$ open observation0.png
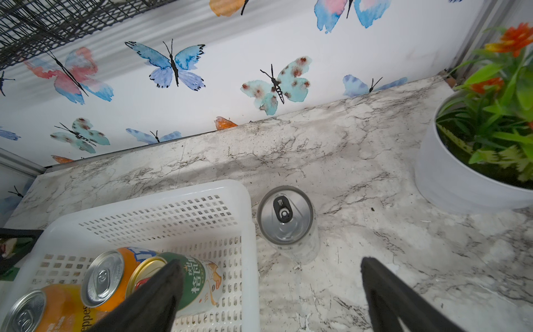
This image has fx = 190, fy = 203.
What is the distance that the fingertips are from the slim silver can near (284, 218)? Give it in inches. 3
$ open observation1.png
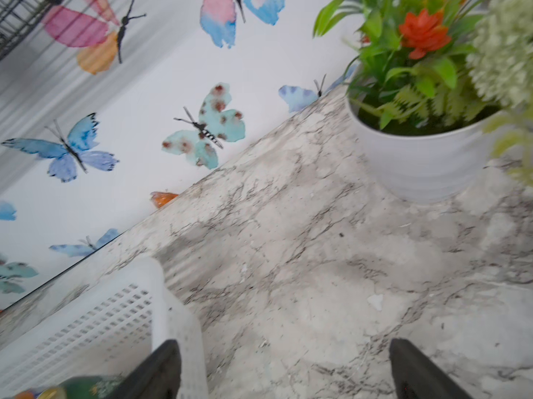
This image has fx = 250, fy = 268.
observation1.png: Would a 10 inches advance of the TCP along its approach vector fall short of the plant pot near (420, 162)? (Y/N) N.
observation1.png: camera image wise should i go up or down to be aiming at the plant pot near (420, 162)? up
